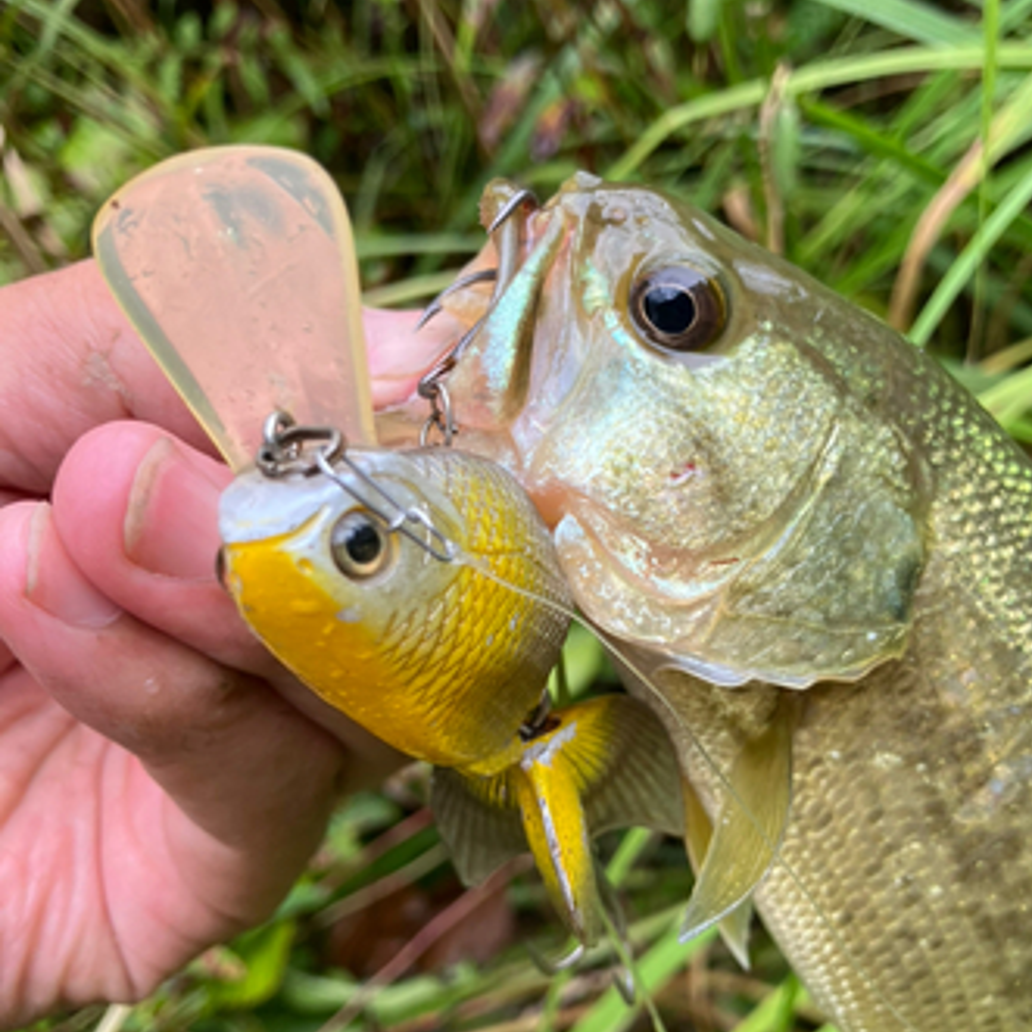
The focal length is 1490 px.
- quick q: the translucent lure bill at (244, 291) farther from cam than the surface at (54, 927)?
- No.
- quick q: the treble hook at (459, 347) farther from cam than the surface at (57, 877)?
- No.
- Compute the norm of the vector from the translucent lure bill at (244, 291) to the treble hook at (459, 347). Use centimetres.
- 2 cm.
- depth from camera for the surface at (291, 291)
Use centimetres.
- 14 cm.
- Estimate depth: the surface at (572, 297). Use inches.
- 6 in.
